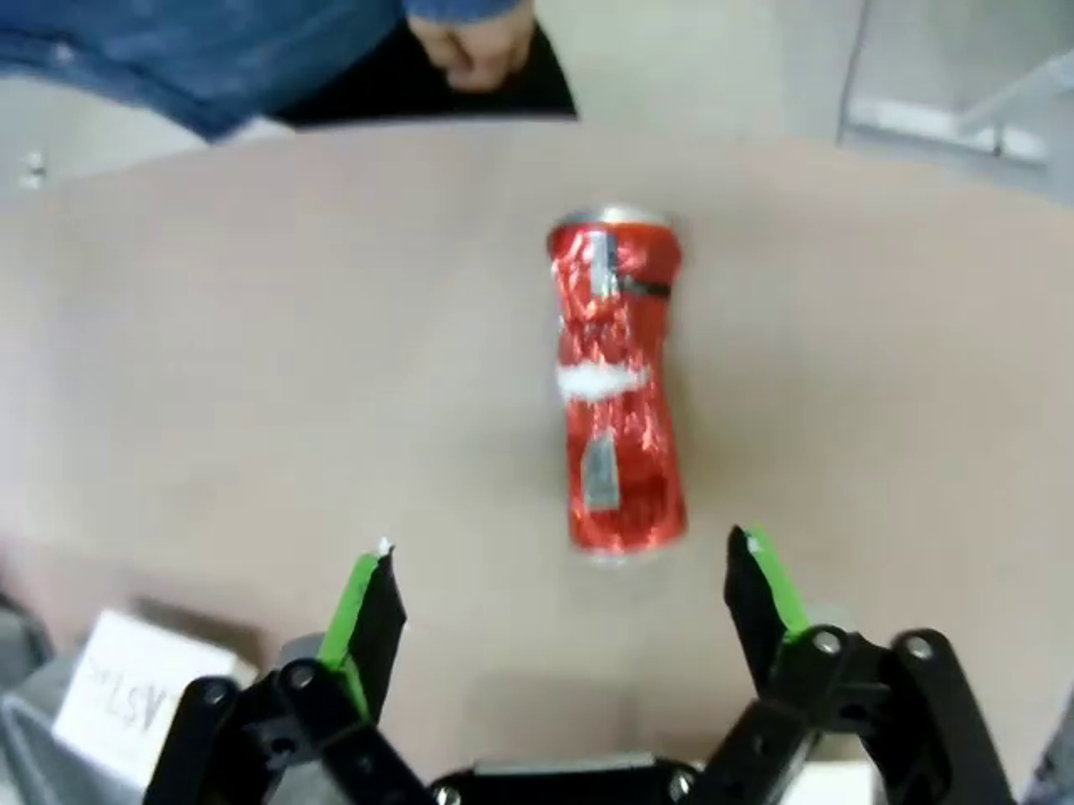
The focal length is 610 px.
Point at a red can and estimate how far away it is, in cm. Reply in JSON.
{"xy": [616, 255], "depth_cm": 21.5}
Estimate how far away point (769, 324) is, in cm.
25.2
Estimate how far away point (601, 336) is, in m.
0.222
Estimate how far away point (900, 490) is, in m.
0.250
